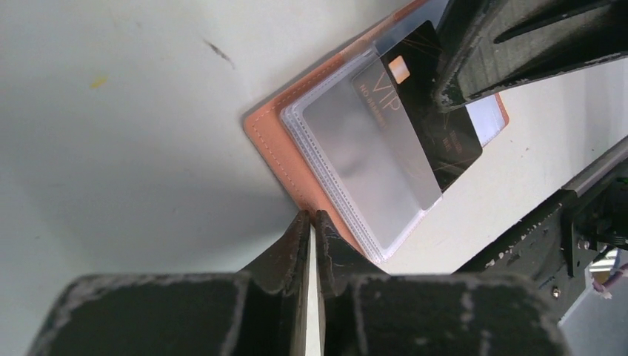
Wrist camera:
[request] Identify the black VIP card and give its position relative to the camera as x, y, z in metres, using the axes x right, y down, z forward.
[reply] (0.038, -0.046, 0.155)
[request] Estimate the camera-relative 3D coordinates of the short dark scratch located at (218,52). Units: metres. Axes: x right, y down, z forward.
[reply] (-0.038, -0.050, 0.125)
